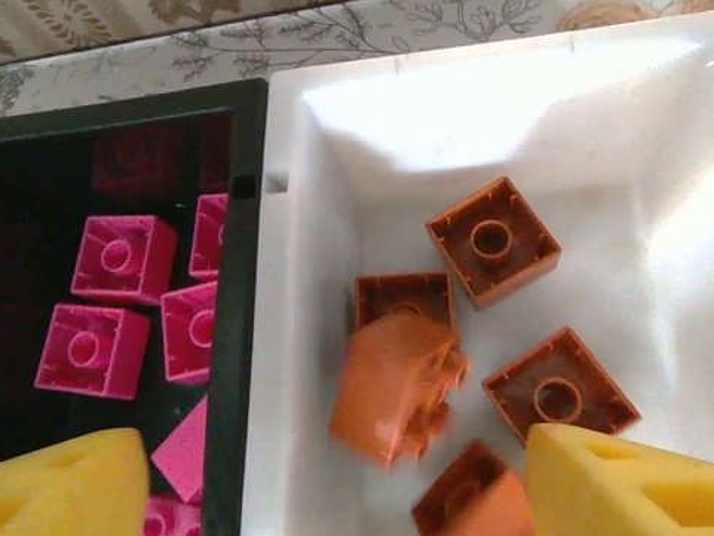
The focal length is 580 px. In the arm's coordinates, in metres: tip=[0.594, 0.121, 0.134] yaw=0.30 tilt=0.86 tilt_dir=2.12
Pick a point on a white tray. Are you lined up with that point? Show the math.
White tray: pixel (633, 132)
Going straight down, the gripper lands at: (407, 461)
Error right in the picture ≈ 0.072 m
Error up in the picture ≈ 0.087 m
Picture right, in the arm's axes = (cos(yaw), sin(yaw)) = (cos(0.30), sin(0.30)) = (0.955, 0.296)
Picture up, in the arm's axes = (-sin(yaw), cos(yaw)) = (-0.296, 0.955)
Move = error right × picture right + error up × picture up = 0.072 × (0.955, 0.296) + 0.087 × (-0.296, 0.955) = (0.043, 0.104) m
Target = tip + move = (0.594, 0.121) + (0.043, 0.104) = (0.637, 0.225) m
Distance to move = √(0.043² + 0.104²) = 0.113 m
Lined up (within 0.02 m)? 0.113 ≥ 0.02, so no
